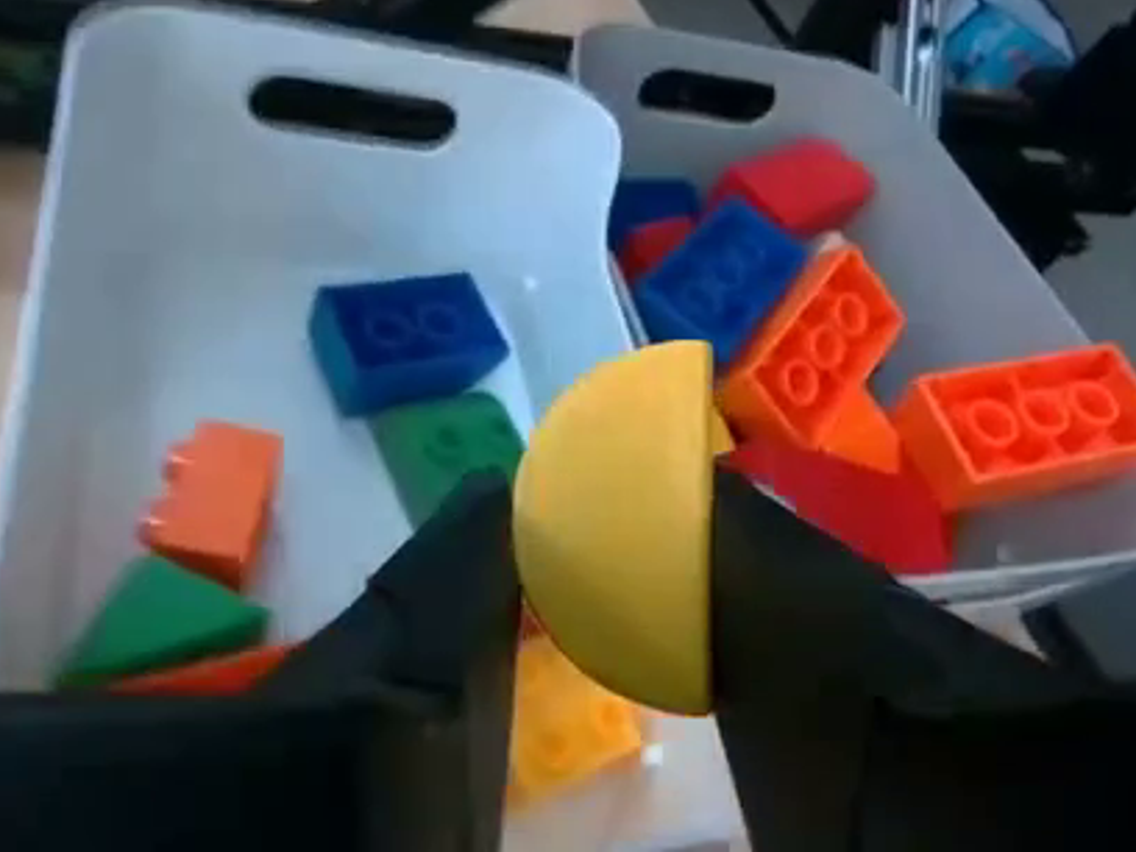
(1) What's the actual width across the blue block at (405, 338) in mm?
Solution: Approximately 35 mm
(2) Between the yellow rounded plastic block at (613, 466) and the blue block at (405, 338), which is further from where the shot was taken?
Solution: The blue block
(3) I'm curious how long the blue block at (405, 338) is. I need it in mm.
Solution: Approximately 53 mm
